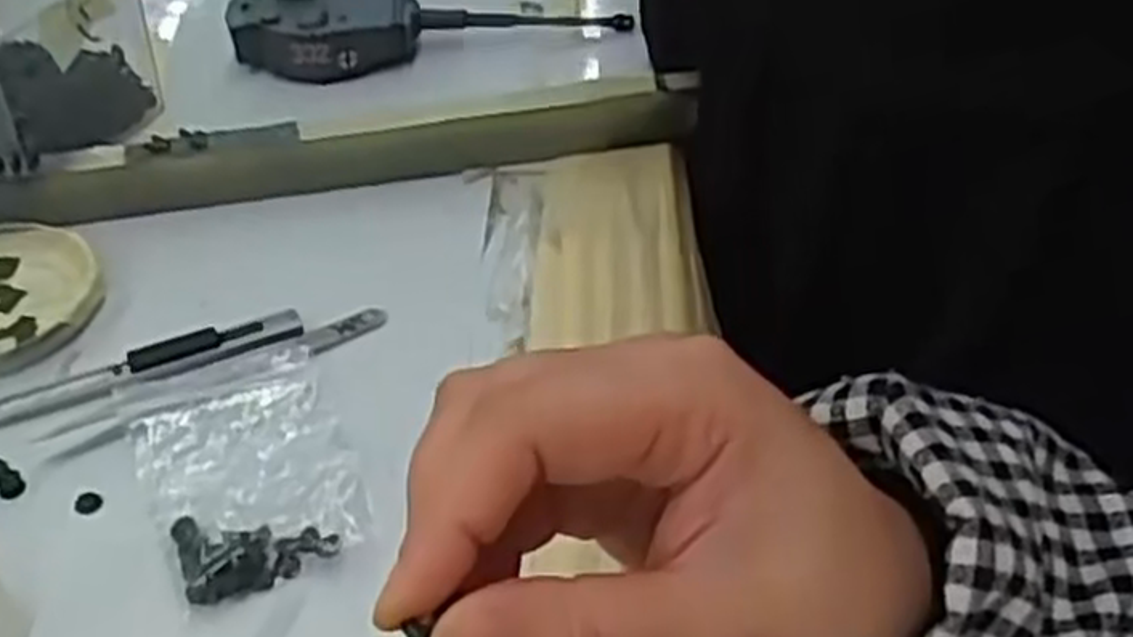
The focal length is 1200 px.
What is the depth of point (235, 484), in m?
0.372
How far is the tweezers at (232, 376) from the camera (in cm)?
41.6
